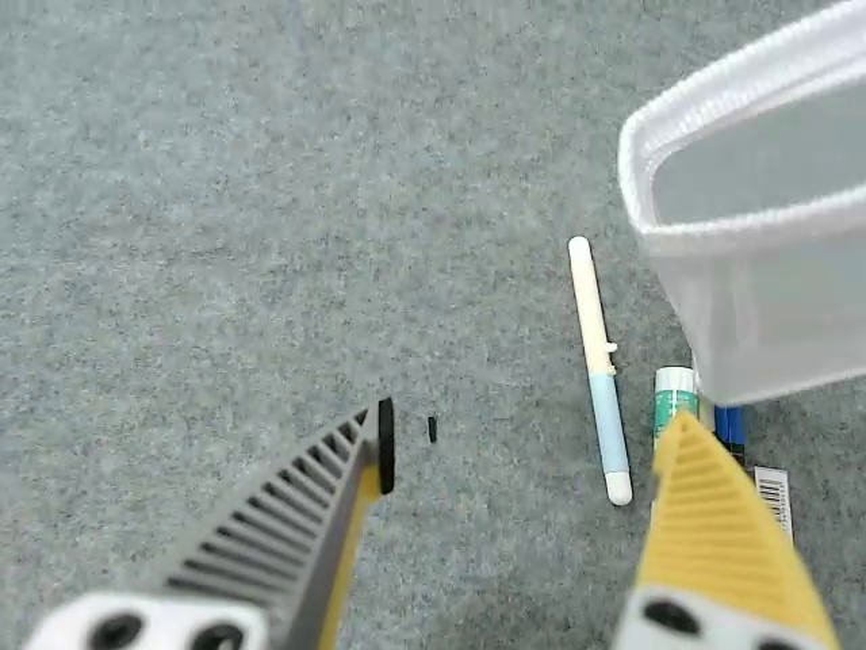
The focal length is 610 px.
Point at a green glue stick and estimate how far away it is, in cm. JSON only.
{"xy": [674, 382], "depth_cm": 31.5}
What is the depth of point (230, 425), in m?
0.312
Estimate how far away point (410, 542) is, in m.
0.296
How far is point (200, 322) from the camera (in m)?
0.330
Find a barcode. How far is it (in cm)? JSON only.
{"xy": [771, 481], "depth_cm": 30.7}
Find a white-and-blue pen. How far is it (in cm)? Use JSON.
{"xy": [597, 345], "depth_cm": 32.2}
